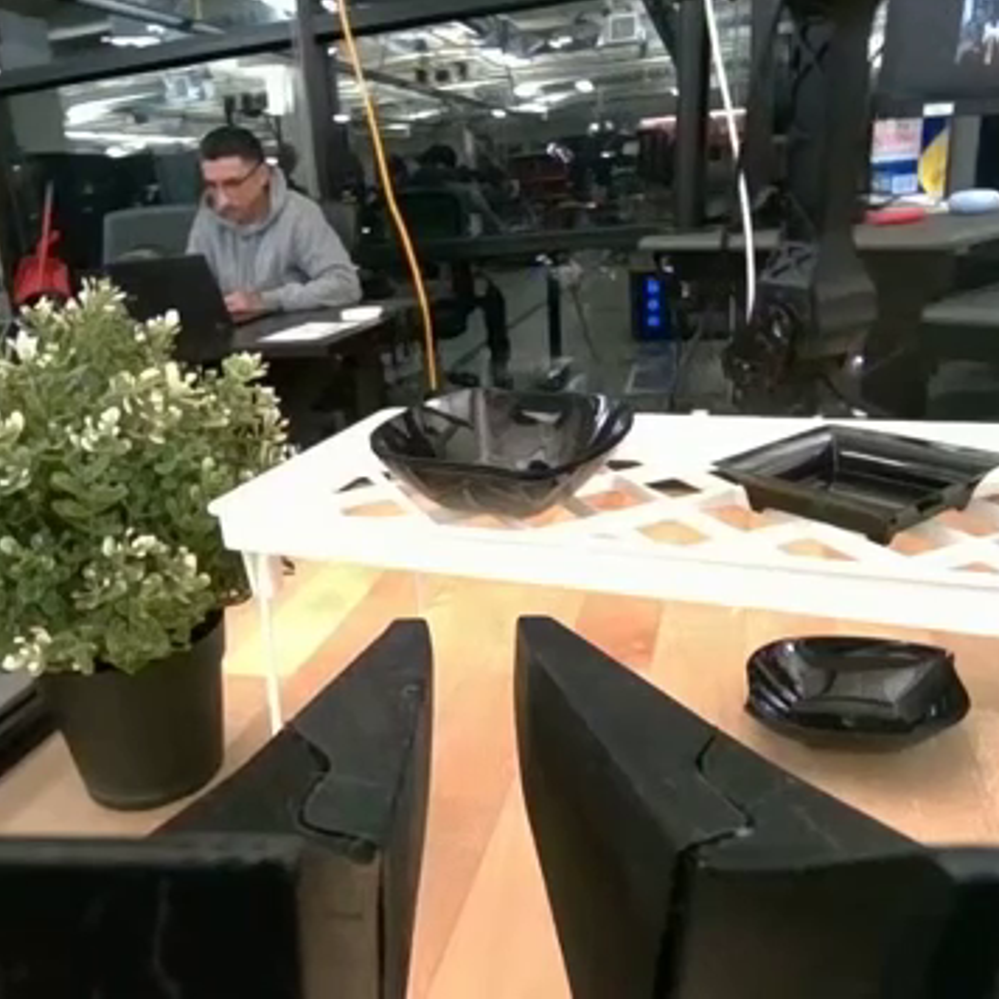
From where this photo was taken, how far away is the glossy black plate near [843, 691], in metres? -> Around 0.390 metres.
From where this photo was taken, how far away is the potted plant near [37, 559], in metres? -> Around 0.311 metres.
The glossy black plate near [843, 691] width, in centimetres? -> About 8.6 centimetres, judging by the image.
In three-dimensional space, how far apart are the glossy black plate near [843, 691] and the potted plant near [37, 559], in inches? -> My estimate is 13.1 inches.
